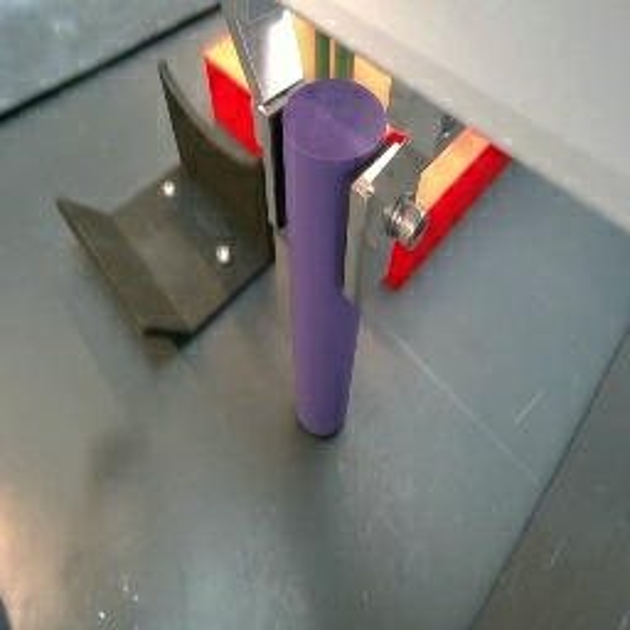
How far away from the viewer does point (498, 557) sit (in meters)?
0.21

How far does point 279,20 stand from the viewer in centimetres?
12.7

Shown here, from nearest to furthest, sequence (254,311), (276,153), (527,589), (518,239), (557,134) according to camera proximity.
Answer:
1. (557,134)
2. (276,153)
3. (527,589)
4. (254,311)
5. (518,239)

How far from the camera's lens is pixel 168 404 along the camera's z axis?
0.24 m

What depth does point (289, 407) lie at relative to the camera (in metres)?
0.24

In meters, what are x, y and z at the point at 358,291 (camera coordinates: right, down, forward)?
(0.018, -0.006, 0.141)

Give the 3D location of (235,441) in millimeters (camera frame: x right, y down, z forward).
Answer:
(-44, 58, 234)

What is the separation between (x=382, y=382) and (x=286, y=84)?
0.528ft

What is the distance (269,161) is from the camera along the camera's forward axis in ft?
0.47

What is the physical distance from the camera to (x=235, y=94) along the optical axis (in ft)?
1.08

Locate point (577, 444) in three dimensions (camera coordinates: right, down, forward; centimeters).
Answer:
(15.7, 5.7, 22.1)

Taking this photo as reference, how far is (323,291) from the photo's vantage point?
15.8cm

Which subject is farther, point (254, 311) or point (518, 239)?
point (518, 239)

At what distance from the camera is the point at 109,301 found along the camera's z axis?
0.28 meters

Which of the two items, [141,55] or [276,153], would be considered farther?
[141,55]

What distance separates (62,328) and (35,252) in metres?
0.07

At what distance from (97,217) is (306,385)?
7.80 inches

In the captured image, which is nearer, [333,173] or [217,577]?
[333,173]

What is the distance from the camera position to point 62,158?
0.35 metres

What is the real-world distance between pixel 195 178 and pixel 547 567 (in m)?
0.31

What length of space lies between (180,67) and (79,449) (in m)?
0.32

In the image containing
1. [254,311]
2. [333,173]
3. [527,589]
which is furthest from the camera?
[254,311]

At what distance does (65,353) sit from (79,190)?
0.13 meters
